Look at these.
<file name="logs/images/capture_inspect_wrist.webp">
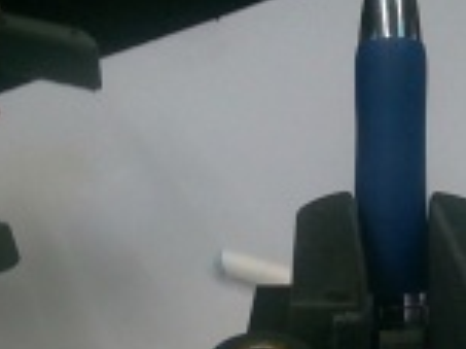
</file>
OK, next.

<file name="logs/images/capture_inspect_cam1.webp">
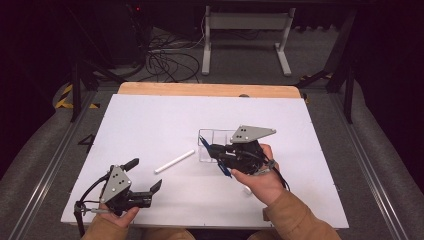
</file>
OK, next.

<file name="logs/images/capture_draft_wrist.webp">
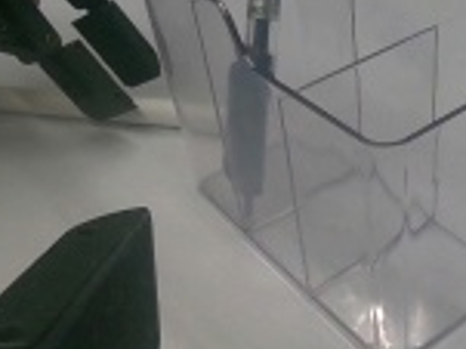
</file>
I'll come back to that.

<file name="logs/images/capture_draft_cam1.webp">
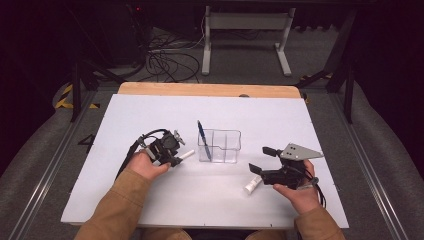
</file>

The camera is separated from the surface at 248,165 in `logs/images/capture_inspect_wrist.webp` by 40.3 centimetres.
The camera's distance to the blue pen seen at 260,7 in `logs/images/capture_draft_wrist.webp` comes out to 21.5 centimetres.
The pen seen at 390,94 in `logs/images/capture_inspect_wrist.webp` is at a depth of 8.3 centimetres.
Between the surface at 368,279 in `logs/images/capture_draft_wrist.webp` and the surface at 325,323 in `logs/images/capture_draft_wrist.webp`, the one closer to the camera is the surface at 368,279 in `logs/images/capture_draft_wrist.webp`.
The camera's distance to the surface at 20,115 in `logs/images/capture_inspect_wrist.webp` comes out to 48.3 centimetres.
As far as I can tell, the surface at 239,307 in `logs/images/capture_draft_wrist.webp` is 23.4 centimetres from the camera.
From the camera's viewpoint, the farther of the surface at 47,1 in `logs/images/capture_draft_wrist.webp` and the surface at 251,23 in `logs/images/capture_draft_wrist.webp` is the surface at 47,1 in `logs/images/capture_draft_wrist.webp`.
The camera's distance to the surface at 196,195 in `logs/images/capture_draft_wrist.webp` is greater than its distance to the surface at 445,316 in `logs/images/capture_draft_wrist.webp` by 8.2 centimetres.
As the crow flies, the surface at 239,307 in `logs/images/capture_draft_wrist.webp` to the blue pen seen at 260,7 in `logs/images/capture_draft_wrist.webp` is 10.1 centimetres.
